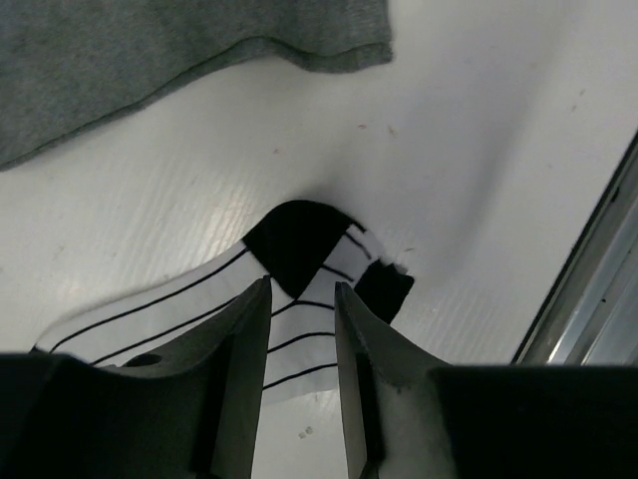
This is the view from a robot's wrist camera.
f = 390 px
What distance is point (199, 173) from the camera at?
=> About 19.1 cm.
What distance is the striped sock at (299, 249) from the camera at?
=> About 18.7 cm.
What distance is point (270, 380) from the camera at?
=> About 20.8 cm.
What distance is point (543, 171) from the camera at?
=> About 19.1 cm.
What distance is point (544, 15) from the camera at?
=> About 18.0 cm.
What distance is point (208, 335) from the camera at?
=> About 9.0 cm.
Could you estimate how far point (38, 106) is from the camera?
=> About 17.4 cm.
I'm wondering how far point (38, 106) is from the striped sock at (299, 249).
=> About 13.5 cm.
